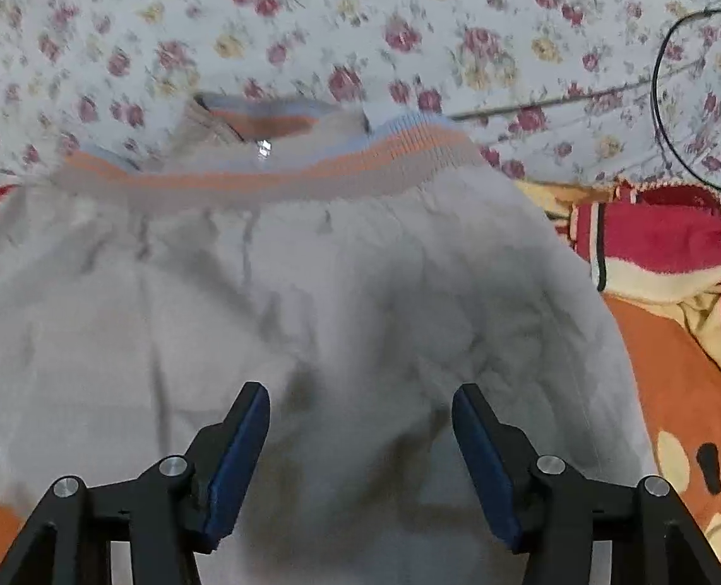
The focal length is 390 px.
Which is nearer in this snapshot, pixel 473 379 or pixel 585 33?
pixel 473 379

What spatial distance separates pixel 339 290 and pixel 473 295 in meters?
0.058

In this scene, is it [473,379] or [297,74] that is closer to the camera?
[473,379]

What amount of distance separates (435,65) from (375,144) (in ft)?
0.321

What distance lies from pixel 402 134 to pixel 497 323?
13.6cm

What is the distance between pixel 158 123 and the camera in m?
0.287

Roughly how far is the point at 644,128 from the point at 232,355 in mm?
365

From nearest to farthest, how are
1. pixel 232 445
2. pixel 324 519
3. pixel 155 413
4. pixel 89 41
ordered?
pixel 232 445
pixel 324 519
pixel 155 413
pixel 89 41

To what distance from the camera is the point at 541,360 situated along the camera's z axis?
135 mm

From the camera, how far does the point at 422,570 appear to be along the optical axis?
0.099 m

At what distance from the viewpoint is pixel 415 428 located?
127 millimetres

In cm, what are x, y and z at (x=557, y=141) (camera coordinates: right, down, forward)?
(16.4, -12.5, 27.6)

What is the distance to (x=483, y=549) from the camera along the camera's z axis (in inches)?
3.89

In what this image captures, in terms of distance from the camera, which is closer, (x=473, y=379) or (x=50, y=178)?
(x=473, y=379)

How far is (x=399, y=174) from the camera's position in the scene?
0.708 ft

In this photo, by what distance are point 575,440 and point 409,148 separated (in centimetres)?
18.0

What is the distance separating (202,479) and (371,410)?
7.3 cm

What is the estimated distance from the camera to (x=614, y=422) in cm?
11.0

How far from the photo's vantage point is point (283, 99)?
0.271 metres

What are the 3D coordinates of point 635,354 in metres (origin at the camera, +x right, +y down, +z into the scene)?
(0.170, 0.039, 0.194)

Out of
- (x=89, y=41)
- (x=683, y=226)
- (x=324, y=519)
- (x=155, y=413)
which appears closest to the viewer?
(x=324, y=519)

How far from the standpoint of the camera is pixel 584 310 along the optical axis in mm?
139

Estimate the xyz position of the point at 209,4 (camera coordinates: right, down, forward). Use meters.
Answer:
(-0.130, -0.249, 0.247)
